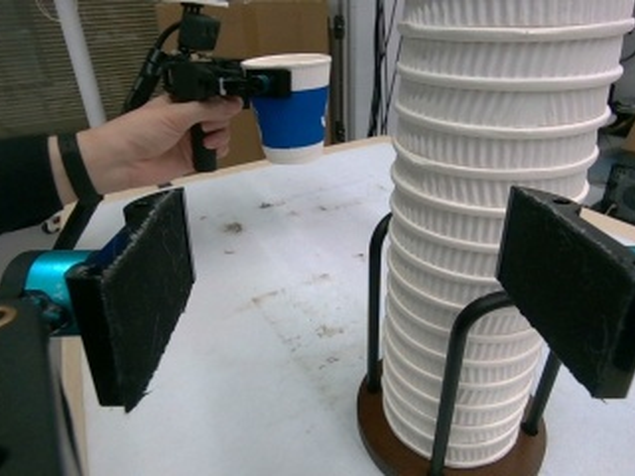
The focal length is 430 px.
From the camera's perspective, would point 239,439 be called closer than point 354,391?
Yes

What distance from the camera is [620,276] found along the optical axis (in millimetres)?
69

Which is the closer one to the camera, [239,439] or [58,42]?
[239,439]

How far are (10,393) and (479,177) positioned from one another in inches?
5.64

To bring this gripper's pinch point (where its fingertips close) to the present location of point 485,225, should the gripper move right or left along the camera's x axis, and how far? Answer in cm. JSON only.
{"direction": "right", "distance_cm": 5.4}

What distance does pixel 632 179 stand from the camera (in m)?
1.437

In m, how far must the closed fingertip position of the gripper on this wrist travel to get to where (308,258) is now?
0.322

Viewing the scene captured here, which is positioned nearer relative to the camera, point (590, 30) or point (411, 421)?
point (590, 30)

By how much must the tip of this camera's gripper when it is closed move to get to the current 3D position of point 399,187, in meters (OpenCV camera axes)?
(0.027, -0.028, 0.069)

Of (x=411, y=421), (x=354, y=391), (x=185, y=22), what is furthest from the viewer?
(x=185, y=22)

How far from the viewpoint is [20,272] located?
0.260 feet

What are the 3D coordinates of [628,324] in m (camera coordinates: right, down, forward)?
(0.049, 0.014, 0.068)

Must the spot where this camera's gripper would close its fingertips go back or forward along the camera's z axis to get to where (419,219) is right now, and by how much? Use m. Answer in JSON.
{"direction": "forward", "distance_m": 0.062}

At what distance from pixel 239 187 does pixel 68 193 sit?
0.255 m

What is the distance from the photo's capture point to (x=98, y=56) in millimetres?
2404

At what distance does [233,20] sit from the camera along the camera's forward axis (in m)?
1.843

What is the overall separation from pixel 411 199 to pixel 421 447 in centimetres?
13.7

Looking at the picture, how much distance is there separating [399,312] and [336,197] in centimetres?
37.1

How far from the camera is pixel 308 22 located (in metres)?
2.062

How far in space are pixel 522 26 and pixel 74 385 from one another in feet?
1.092

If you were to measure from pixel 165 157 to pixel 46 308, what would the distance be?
36.6 cm

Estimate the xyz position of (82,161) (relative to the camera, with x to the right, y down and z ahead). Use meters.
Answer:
(-0.206, -0.067, 0.373)

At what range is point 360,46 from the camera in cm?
213.9

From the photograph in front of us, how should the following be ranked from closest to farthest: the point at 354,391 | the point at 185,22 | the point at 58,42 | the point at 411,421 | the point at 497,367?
1. the point at 497,367
2. the point at 411,421
3. the point at 354,391
4. the point at 185,22
5. the point at 58,42

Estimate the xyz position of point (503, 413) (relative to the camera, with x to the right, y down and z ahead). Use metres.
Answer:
(0.089, 0.085, 0.208)

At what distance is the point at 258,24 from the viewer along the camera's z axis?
6.296 feet

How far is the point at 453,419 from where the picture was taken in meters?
0.208
